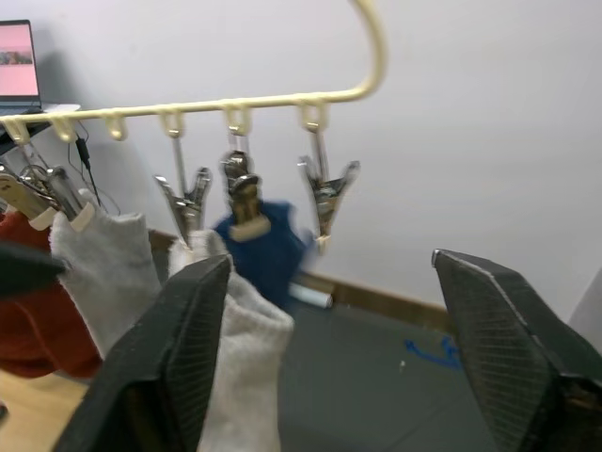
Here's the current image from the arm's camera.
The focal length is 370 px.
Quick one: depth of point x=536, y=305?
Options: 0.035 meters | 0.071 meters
0.071 meters
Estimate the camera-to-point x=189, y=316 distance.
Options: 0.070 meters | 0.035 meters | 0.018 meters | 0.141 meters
0.070 meters
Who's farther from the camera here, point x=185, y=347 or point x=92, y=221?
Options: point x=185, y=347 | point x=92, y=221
point x=92, y=221
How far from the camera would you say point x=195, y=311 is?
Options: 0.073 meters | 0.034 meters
0.073 meters
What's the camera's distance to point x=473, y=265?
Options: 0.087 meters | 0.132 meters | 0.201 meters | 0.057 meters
0.087 meters
